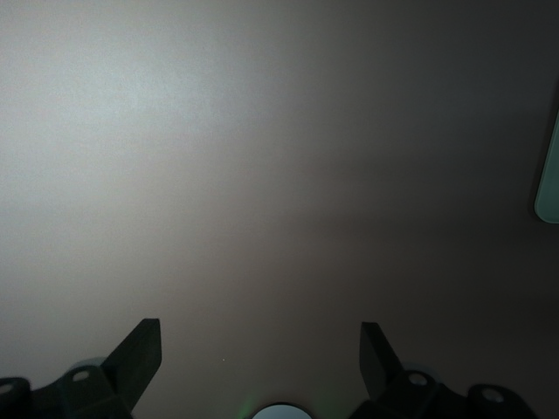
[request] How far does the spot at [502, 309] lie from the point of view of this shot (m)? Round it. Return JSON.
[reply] {"result_m": 0.64}
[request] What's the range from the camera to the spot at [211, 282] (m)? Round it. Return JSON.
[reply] {"result_m": 0.64}
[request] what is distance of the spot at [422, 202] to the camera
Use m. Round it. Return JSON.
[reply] {"result_m": 0.59}
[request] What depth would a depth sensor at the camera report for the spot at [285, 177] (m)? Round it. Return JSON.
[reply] {"result_m": 0.59}
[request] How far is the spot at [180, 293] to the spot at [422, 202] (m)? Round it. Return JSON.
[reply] {"result_m": 0.48}
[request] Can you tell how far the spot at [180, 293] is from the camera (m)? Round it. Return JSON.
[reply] {"result_m": 0.65}
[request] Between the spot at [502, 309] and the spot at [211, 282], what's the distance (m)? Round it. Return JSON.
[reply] {"result_m": 0.56}
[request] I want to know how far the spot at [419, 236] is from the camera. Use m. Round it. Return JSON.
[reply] {"result_m": 0.61}
